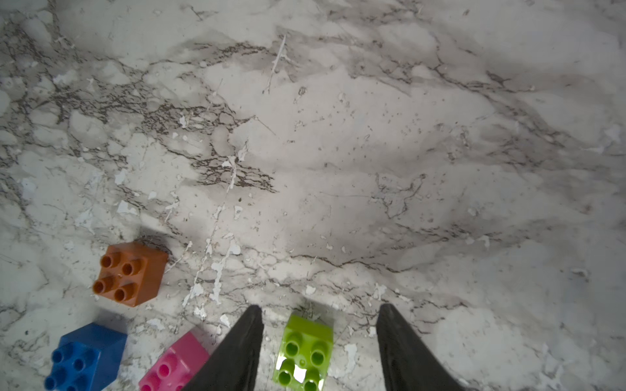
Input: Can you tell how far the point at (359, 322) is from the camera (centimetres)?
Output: About 15.2 cm
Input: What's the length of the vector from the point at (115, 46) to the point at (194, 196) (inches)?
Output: About 5.5 in
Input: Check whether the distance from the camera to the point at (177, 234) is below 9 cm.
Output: No
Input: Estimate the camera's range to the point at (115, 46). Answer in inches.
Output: About 7.2 in
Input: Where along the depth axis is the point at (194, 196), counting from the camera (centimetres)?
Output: About 16.7 cm
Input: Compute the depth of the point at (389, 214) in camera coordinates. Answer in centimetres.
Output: About 15.6 cm
